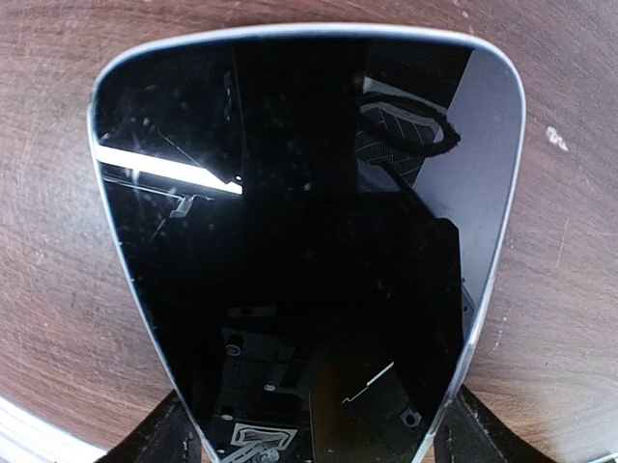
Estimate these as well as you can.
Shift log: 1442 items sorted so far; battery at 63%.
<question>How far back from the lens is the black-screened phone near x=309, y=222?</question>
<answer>6.0 centimeters</answer>
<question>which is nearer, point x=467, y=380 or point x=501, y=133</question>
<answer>point x=501, y=133</answer>
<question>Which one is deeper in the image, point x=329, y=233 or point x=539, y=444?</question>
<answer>point x=539, y=444</answer>
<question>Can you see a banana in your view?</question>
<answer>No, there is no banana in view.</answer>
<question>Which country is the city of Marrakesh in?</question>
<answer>Marrakesh is in Morocco.</answer>
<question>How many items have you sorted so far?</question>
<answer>1442 items</answer>
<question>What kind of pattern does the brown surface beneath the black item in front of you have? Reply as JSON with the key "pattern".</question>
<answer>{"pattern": "wood grain"}</answer>
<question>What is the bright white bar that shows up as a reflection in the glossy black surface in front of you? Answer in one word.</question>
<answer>Light</answer>
